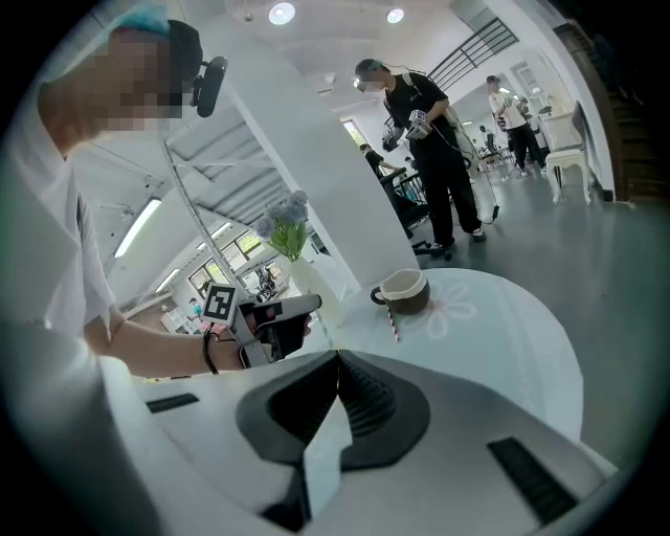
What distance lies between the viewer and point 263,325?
0.745ft

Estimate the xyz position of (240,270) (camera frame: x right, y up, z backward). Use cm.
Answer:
(-45.1, -0.2, -67.1)

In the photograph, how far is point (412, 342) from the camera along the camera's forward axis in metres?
0.251

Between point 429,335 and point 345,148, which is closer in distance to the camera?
point 429,335

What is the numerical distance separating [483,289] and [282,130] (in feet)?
2.235

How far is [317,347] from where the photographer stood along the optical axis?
387 mm

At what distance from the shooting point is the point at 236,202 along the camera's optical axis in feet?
2.931

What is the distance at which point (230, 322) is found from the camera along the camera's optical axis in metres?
0.199

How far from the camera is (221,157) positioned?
0.855 meters

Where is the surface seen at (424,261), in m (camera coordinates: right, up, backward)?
(0.782, 0.080, -1.313)

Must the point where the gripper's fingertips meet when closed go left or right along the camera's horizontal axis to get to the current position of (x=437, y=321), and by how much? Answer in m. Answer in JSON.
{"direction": "right", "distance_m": 0.191}

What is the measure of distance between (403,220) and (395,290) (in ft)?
2.763

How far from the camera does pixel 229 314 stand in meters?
0.204

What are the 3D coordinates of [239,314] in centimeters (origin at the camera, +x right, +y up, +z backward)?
(-14.5, -6.6, -20.9)

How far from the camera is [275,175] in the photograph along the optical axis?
0.920 m

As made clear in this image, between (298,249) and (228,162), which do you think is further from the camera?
(228,162)

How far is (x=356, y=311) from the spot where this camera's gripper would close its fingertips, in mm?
344

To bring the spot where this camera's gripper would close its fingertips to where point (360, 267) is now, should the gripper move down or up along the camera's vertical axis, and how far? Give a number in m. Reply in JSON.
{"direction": "up", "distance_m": 0.062}

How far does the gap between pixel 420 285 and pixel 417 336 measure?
3.75 inches

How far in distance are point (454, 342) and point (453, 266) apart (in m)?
1.087

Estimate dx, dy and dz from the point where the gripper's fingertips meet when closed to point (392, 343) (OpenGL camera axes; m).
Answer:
(0.111, -0.086, -0.168)

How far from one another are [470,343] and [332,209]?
46.8 centimetres

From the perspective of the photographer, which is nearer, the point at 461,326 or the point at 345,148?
the point at 461,326

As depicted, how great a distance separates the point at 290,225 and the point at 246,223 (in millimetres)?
1315

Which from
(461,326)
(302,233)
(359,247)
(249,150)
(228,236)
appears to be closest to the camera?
(461,326)

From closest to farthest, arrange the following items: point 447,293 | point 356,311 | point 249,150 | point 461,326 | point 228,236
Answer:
point 461,326 < point 447,293 < point 356,311 < point 249,150 < point 228,236

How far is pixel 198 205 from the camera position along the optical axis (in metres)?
0.620
